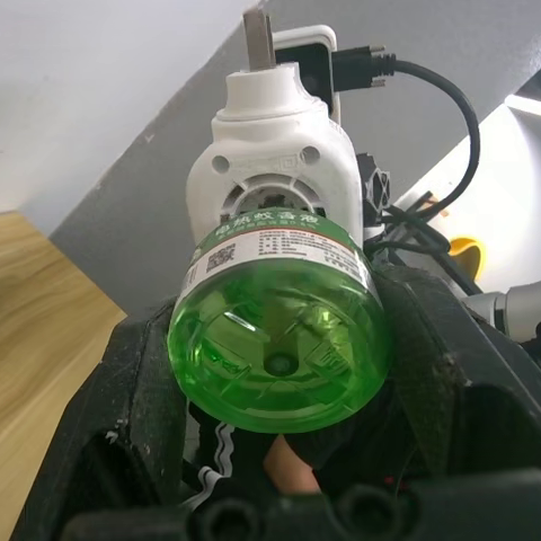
Operator: Robot gripper fingers open to 2 cm: is the green liquid bottle at (278, 338) too wide to fit between them? Yes or no?
Robot: Yes
Operator: In the image, should the metal prong at (264, 40) move up or down to reach the green liquid bottle at (278, 338)?
Robot: Down
